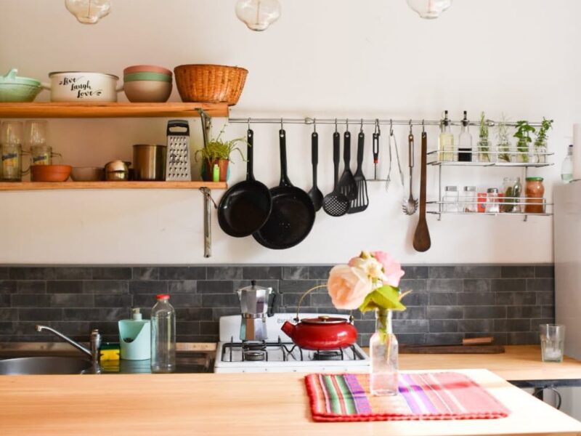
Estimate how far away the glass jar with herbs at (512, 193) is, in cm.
386.3
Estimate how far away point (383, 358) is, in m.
2.271
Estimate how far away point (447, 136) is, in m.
3.811
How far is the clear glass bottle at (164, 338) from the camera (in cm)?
351.6
